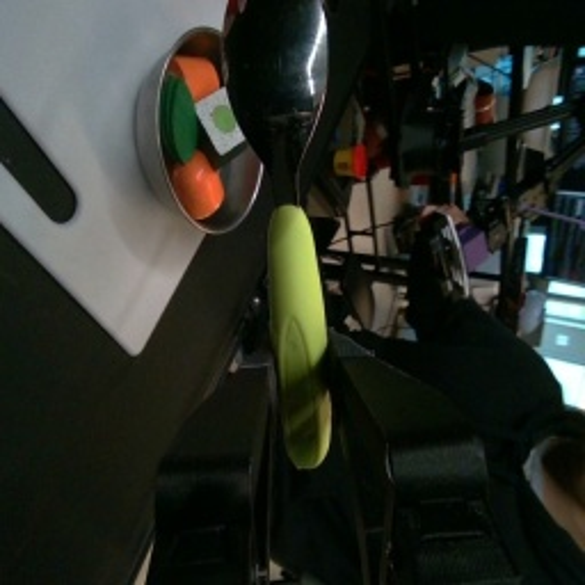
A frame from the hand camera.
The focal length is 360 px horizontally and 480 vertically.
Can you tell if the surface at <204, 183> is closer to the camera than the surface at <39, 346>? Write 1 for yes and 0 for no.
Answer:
0
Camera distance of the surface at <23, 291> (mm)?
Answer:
227 millimetres.
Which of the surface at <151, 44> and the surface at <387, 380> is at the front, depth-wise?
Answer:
The surface at <387, 380>.
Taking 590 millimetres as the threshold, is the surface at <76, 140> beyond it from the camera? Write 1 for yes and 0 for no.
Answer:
0
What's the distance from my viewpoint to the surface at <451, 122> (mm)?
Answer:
687 millimetres.
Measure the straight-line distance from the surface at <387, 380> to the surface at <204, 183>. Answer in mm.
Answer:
236 millimetres.
